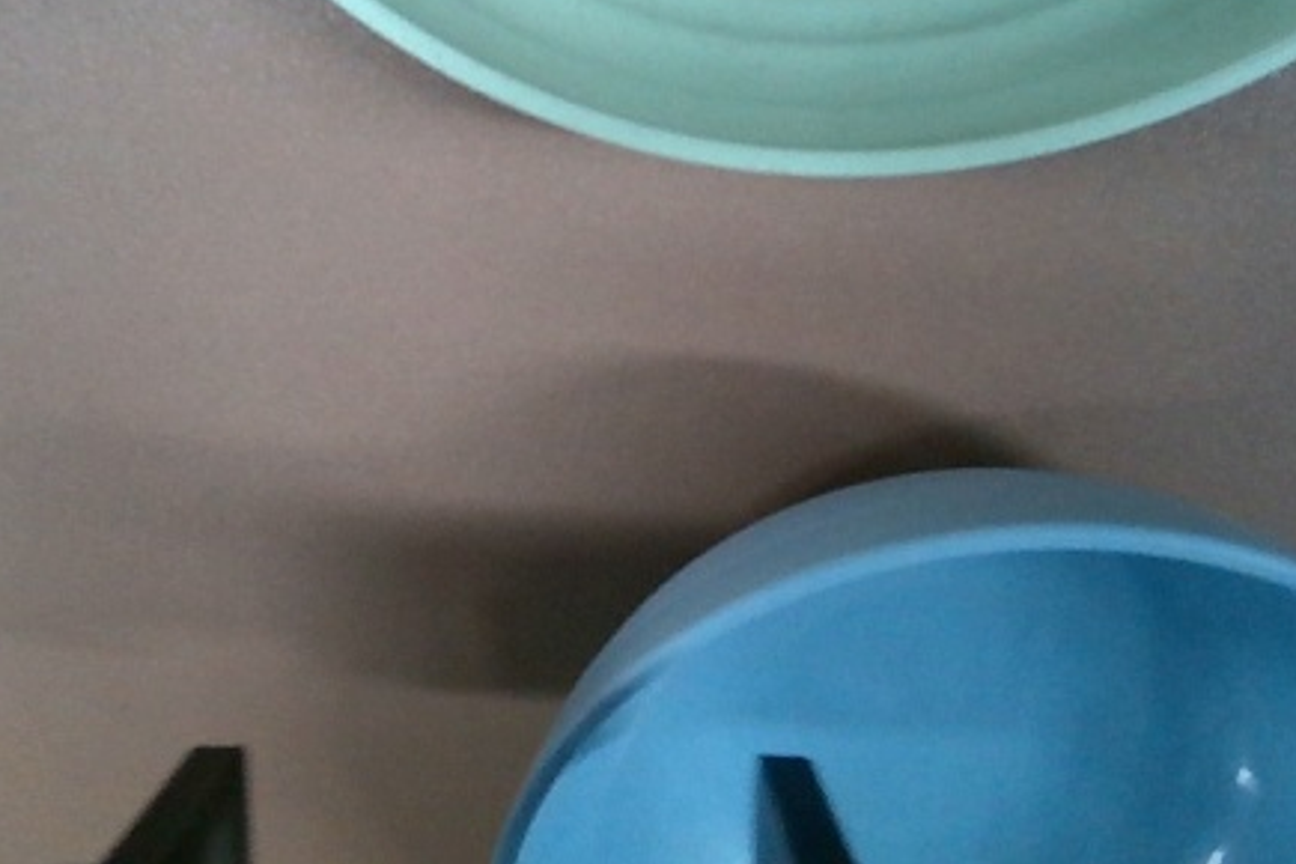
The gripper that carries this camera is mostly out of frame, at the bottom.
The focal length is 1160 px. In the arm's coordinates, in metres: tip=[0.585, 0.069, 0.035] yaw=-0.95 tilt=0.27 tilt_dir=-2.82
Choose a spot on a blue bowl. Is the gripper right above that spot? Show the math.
Blue bowl: at (1082, 710)
Where the gripper would land: (500, 839)
Error right in the image ≈ 0.093 m
Error up in the image ≈ 0.000 m
Image right, in the arm's axes = (cos(yaw), sin(yaw)) = (cos(-0.95), sin(-0.95)) = (0.582, -0.813)
Image up, in the arm's axes = (-sin(yaw), cos(yaw)) = (0.813, 0.582)
Move = error right * image right + error up * image up = 0.093 * (0.582, -0.813) + 0.000 * (0.813, 0.582) = (0.054, -0.076) m
New position = tip + move = (0.585, 0.069) + (0.054, -0.076) = (0.639, -0.007) m
Distance to move = sqrt(0.054^2 + (-0.076)^2) = 0.093 m
Lined up (within 0.02 m)? 0.093 >= 0.02, so no
